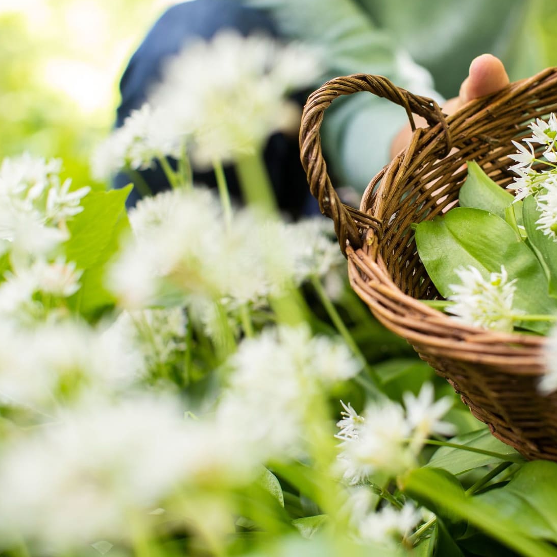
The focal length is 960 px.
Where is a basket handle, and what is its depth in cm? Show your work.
Pixel: (316, 156)
Edges: (324, 213), (381, 76)
Size in pixels = sqrt((381 - 324)**2 + (213 - 76)**2) = 148 px
Real size ~ 9.5 cm
Depth = focal length * real size / size in pixels = 960 * 9.5 / 148 = 61.6 cm
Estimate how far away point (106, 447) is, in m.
0.358
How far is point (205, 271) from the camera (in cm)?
42.5
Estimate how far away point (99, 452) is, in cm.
35.9
